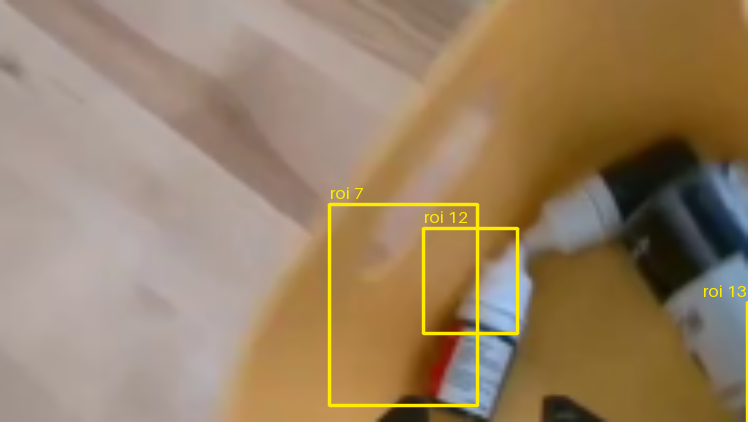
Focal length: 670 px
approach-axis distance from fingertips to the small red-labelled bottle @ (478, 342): 57 millimeters
